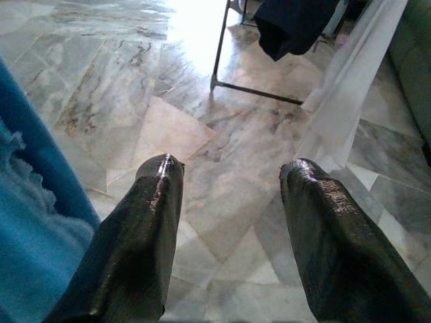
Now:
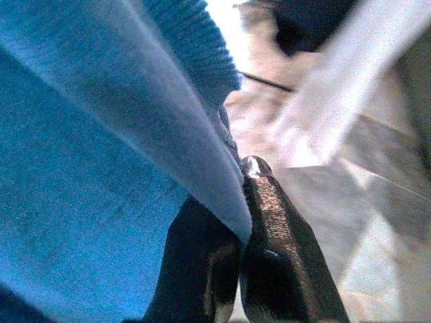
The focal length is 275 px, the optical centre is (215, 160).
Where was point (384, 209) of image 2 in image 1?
[392, 208]
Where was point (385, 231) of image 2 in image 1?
[395, 230]
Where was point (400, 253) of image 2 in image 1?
[412, 251]
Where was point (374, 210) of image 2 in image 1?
[383, 210]
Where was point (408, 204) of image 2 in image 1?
[416, 202]
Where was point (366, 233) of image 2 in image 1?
hidden
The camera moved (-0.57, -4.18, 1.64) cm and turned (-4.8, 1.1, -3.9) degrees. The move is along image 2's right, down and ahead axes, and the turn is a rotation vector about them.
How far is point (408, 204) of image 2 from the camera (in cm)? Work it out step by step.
In image 1: (416, 202)
Lens distortion: small
Corrected for the turn = (416, 202) rotated by (4.8, -1.1, 3.9) degrees = (403, 191)
Parallax in y = 191 - 204 = -13 px
Pixels from centre = 191 - 160 = 31 px
Depth = (focal length * move down - pixels from centre * move ahead) / parallax = (275 * (-4.18) - 31 * 1.64) / (-13) = (-1149.5 - 50.84) / (-13) = -1200.34 / (-13) = 92.3 cm
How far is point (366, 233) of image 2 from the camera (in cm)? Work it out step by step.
In image 1: hidden, so can't triangulate
Depth ~ 84.6 cm
